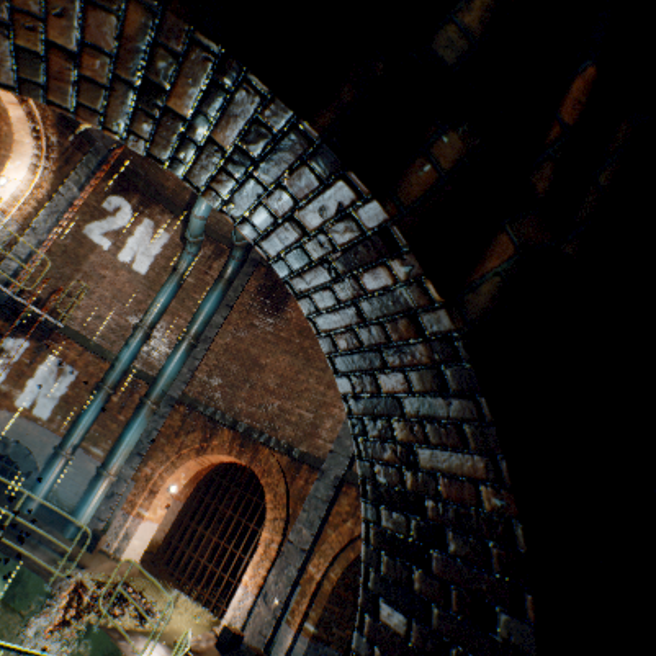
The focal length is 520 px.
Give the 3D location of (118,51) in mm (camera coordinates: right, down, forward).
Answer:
(-536, -708, 1265)

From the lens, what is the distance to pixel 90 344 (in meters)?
14.4

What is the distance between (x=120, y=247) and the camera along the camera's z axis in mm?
15158

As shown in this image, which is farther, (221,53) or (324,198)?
(324,198)

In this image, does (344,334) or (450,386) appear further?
(344,334)

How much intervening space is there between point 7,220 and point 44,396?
4903 mm

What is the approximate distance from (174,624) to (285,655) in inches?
142

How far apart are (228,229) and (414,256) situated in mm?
16070

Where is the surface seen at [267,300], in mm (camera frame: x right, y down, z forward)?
(-1931, -882, 16163)

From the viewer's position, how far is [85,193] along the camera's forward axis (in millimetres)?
14337

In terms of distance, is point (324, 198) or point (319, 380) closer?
point (324, 198)

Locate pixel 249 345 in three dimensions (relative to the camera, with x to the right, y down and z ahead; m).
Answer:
(-2.41, 0.53, 15.61)

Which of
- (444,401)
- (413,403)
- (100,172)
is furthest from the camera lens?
(100,172)

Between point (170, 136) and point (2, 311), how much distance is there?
14281 mm

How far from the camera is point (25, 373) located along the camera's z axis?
13.6 metres

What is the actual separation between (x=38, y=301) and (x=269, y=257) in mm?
14290

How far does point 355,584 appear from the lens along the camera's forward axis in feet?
37.8

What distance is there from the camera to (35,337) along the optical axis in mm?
13748

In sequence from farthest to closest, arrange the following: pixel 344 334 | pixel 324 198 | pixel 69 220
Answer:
1. pixel 69 220
2. pixel 344 334
3. pixel 324 198

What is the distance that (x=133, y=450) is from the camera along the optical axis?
14119 millimetres

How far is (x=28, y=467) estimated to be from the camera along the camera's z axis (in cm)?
1327

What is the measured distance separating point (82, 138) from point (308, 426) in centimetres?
1040

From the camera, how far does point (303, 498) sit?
1301 cm
